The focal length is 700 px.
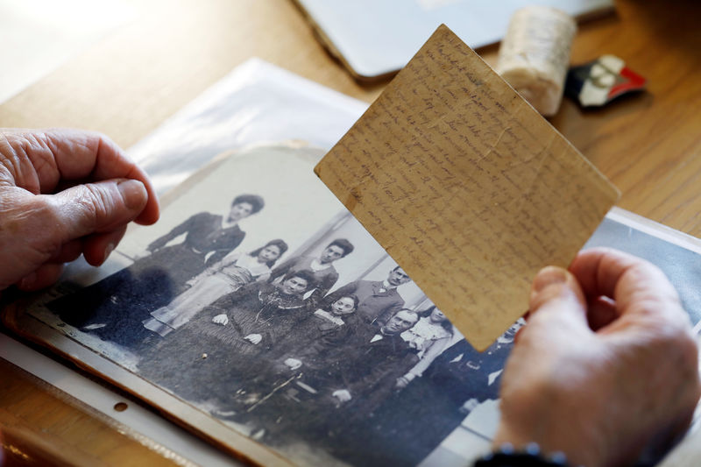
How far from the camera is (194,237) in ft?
2.11

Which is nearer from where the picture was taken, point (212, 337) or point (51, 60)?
point (212, 337)

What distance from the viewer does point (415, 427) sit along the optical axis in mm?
478

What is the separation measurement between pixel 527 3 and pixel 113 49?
549mm

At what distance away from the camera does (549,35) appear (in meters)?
0.77

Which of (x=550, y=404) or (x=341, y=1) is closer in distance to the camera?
(x=550, y=404)

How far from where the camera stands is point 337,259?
61 centimetres

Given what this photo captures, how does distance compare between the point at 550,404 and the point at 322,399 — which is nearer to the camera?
the point at 550,404

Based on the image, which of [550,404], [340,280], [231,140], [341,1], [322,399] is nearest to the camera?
[550,404]

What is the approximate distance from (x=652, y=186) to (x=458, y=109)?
31cm

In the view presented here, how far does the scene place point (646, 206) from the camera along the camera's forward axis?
656 millimetres

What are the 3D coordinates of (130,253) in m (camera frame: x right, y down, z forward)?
(-0.20, 0.02, 0.64)

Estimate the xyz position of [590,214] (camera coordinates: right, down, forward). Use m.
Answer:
(0.15, -0.01, 0.43)

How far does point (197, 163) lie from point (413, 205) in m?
0.33

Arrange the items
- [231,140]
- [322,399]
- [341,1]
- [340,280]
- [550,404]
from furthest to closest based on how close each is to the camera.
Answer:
[341,1] → [231,140] → [340,280] → [322,399] → [550,404]

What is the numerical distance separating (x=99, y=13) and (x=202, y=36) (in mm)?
168

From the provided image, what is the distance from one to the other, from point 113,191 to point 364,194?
0.25 meters

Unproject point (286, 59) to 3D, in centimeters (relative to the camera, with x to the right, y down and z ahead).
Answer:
(-8, -22, 87)

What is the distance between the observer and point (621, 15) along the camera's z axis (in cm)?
90

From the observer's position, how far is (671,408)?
42cm

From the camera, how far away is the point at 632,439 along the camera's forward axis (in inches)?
15.8

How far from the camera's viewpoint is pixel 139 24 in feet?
3.10

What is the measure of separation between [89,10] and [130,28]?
80 millimetres
